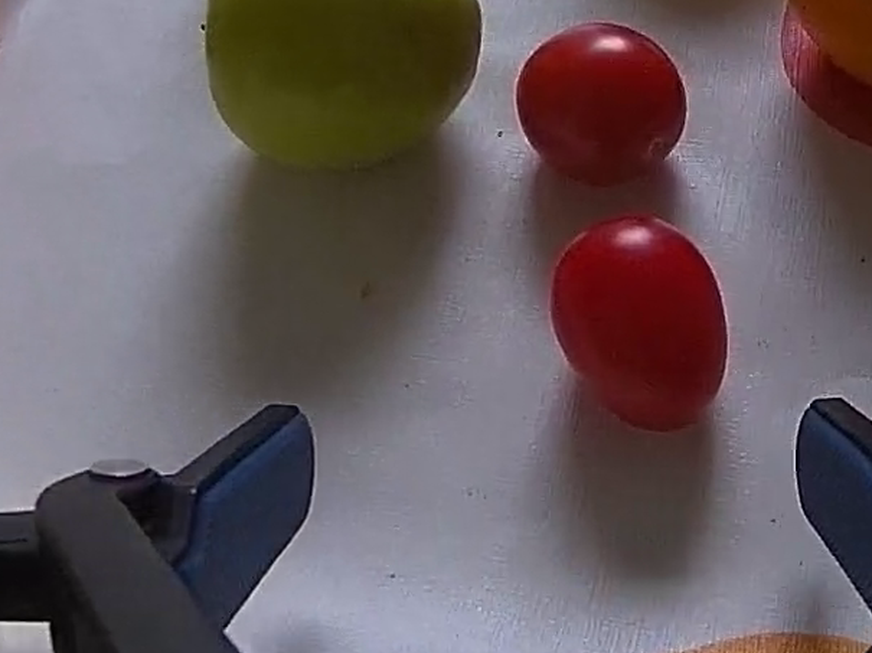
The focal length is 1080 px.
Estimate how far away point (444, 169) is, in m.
0.226
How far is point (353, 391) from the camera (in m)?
0.195
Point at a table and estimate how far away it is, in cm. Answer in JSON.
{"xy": [757, 542], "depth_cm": 16.9}
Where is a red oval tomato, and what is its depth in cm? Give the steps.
Position in the image: (640, 322)
Edge pixels: (611, 219), (669, 432)
Apparent size = sqrt((669 - 611)^2 + (432 - 219)^2) = 221 px
Actual size ≈ 3.7 cm
Depth = focal length * actual size / apparent size = 1080 * 3.7 / 221 = 18.1 cm
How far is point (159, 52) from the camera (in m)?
0.261
